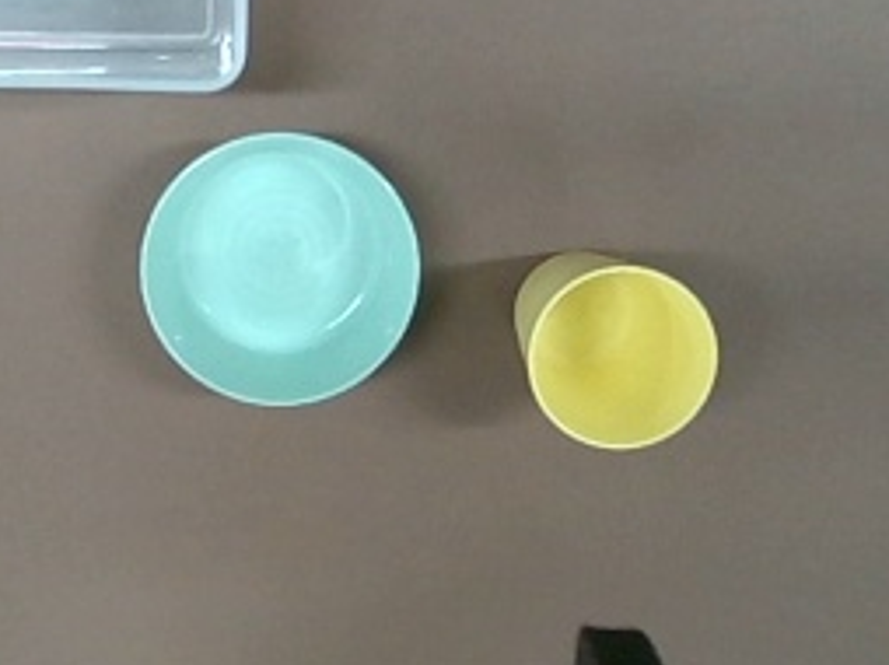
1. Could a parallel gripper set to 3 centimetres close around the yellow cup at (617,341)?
No.
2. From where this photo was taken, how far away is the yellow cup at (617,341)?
About 57.3 centimetres.
